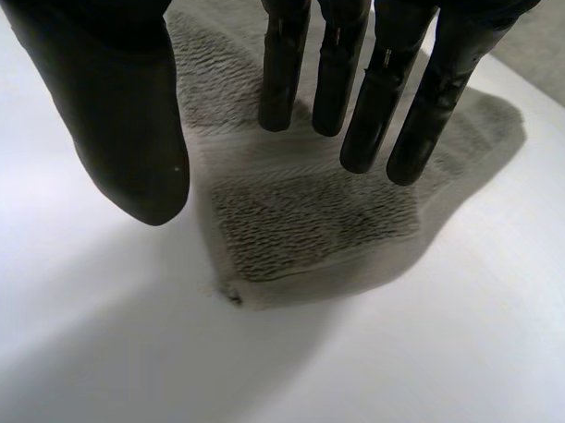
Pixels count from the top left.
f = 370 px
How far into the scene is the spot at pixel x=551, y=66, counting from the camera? 592 millimeters
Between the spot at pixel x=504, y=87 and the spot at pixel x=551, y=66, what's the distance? 127 millimeters
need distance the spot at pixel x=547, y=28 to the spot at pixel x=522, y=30 34 millimeters
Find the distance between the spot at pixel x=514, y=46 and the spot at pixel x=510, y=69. 37 millimeters
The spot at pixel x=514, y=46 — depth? 613 millimeters
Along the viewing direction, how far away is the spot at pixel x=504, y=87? 546 millimeters
